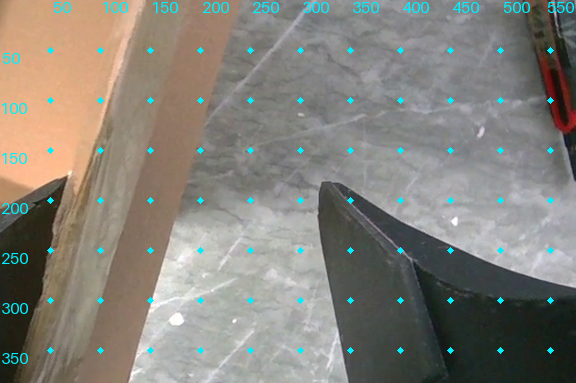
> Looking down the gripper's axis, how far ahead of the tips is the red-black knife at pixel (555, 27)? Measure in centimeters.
18.4 centimeters along the approach axis.
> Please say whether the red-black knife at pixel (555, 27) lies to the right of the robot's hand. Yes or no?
Yes.
